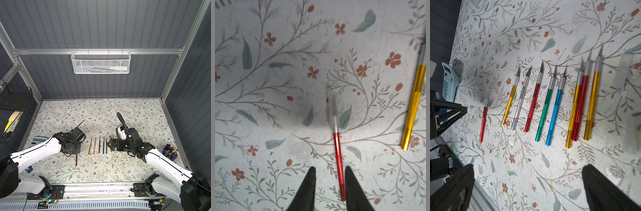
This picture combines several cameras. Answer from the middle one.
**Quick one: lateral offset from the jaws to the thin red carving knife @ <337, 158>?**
Right: 1.2 centimeters

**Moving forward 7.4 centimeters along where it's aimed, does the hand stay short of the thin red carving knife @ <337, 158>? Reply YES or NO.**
NO

